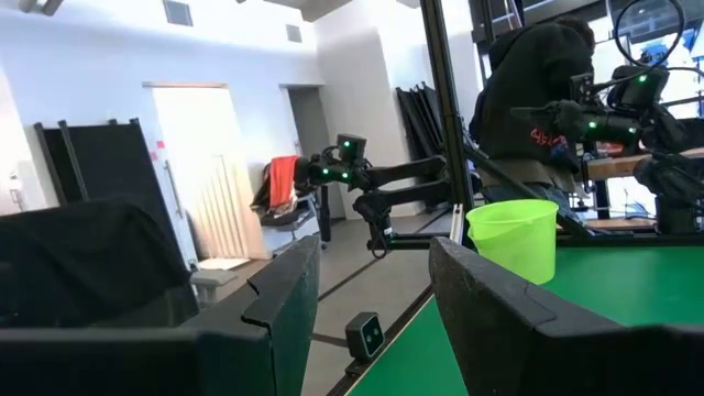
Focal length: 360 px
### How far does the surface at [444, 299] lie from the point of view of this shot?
0.1 m

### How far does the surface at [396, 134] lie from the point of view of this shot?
5.0 m

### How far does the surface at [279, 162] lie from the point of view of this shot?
4.6 m

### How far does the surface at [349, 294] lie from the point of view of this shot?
2.9 m

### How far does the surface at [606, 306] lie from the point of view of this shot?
0.5 m

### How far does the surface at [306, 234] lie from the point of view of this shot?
4.5 m

